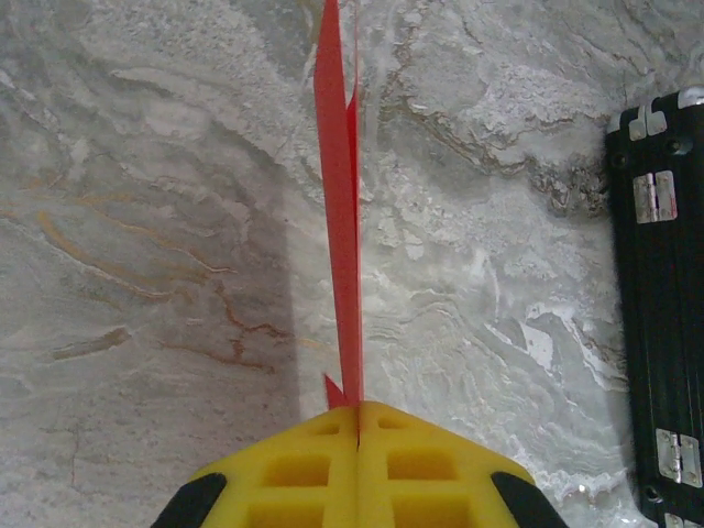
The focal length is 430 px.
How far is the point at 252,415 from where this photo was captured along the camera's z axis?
181 millimetres

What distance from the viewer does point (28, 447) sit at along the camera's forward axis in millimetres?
145

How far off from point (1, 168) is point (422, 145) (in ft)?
0.600

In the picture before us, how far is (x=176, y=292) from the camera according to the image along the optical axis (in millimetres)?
170

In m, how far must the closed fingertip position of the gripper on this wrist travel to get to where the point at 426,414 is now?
0.141

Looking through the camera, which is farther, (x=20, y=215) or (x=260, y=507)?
(x=20, y=215)

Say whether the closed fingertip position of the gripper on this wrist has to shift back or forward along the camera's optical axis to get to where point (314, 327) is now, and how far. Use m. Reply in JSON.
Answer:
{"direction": "forward", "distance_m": 0.103}

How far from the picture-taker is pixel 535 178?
0.895ft

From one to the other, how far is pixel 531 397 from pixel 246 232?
0.196 m

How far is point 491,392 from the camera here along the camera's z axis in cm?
24.5

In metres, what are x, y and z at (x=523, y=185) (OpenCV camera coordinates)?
(0.106, -0.049, 0.267)

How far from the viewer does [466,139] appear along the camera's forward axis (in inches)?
9.74

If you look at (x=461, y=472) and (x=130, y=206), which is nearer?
(x=461, y=472)

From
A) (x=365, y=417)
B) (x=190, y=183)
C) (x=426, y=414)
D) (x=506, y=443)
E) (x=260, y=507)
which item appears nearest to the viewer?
(x=260, y=507)

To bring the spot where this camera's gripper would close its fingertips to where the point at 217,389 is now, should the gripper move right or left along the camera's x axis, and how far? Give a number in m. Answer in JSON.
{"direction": "left", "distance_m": 0.057}

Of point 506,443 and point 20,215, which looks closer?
point 20,215

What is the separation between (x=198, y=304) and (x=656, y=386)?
296 millimetres

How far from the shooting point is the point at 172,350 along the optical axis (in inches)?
6.62

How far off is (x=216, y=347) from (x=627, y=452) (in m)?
0.298

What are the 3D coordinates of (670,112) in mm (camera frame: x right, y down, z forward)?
(199, -95, 267)

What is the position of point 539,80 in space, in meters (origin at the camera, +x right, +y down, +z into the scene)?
(0.122, -0.121, 0.281)

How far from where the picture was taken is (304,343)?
194 millimetres

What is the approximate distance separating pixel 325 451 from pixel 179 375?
0.117m

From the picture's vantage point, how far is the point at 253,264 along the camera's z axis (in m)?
0.185

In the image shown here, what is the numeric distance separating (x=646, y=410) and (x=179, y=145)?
0.332 meters

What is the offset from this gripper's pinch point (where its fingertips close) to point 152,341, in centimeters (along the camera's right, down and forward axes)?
(-7.9, -0.6, 7.2)

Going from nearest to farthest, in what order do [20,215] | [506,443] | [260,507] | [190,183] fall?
[260,507] → [20,215] → [190,183] → [506,443]
